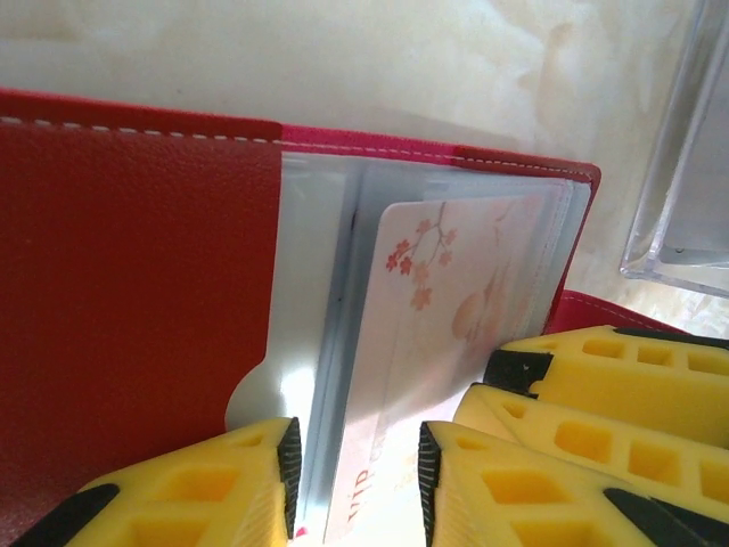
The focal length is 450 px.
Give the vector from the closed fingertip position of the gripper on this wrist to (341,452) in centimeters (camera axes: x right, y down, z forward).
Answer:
(-0.4, 0.5, 0.8)

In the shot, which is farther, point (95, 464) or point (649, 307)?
point (649, 307)

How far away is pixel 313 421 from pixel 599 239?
0.381ft

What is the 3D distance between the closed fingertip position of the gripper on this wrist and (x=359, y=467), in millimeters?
19

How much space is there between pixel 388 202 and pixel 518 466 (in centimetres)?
5.2

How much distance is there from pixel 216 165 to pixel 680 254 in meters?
0.169

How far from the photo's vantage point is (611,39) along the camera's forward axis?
11.4 centimetres

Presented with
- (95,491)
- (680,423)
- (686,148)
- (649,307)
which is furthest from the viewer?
(649,307)

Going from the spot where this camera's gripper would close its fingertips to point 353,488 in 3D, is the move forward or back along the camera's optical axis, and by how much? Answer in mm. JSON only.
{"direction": "forward", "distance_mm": 18}

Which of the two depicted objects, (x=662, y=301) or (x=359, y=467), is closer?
(x=359, y=467)

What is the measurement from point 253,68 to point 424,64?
0.113 feet

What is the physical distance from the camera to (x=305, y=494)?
0.346 ft

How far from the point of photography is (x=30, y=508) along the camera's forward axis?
6.7 cm

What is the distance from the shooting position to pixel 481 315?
0.115 m

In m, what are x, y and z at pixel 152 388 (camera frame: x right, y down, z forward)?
(-0.033, 0.018, 0.072)

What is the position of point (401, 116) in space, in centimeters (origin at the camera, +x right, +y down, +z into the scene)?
(0.9, -3.1, 8.7)

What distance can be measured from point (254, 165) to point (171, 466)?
0.048 m

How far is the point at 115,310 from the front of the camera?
64mm

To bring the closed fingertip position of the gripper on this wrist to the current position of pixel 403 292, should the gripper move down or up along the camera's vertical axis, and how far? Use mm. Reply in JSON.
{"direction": "up", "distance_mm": 31}

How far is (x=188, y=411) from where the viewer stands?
0.077 m

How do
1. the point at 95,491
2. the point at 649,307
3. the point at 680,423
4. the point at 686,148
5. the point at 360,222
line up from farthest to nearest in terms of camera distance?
the point at 649,307, the point at 686,148, the point at 680,423, the point at 360,222, the point at 95,491

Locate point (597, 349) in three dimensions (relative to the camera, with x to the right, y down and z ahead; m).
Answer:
(0.067, 0.020, 0.124)

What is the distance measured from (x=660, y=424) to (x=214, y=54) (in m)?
0.126

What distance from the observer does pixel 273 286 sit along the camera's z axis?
0.259 ft

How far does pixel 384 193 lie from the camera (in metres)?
0.087

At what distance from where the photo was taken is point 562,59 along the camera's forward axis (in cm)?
10.6

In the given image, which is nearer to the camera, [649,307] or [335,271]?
[335,271]
